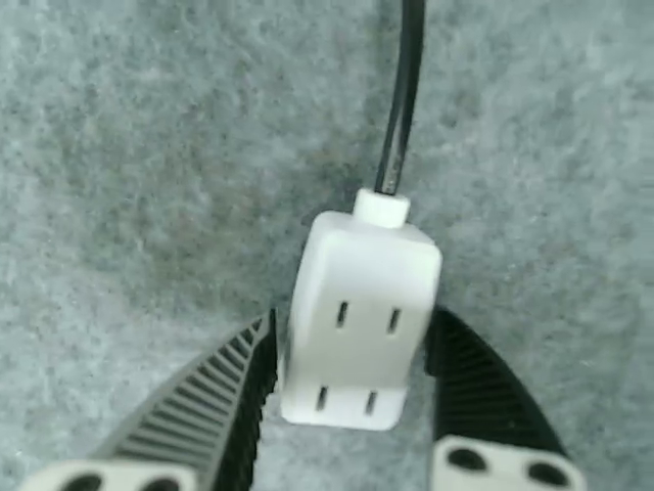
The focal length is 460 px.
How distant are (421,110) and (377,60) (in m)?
0.018

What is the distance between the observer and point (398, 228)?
4.78 inches

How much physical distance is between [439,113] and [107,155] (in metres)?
0.094

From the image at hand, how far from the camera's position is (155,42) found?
122 mm

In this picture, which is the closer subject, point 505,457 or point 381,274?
point 505,457

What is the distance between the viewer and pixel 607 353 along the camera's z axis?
0.497ft

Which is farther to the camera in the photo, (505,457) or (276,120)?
(276,120)

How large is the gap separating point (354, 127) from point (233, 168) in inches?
1.41

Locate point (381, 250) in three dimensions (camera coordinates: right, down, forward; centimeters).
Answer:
(1.6, 0.2, 11.5)

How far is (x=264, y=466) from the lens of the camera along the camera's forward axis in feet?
0.523

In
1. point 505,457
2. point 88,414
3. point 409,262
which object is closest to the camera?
point 505,457

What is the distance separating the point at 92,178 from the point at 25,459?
112mm

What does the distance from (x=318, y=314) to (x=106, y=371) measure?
8.3cm

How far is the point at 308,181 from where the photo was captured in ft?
0.439

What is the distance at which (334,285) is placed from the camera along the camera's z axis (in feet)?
0.385

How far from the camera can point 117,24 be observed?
12.0 cm

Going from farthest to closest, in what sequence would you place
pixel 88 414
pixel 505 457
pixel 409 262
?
pixel 88 414, pixel 409 262, pixel 505 457

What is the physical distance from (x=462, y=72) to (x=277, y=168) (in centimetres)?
5.6

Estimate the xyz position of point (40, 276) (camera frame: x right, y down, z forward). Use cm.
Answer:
(-8.5, 1.1, 14.4)

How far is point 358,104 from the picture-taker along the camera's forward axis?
0.416 ft

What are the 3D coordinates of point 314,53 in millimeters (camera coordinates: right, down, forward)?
(-1, -49, 123)

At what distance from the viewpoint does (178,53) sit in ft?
0.402
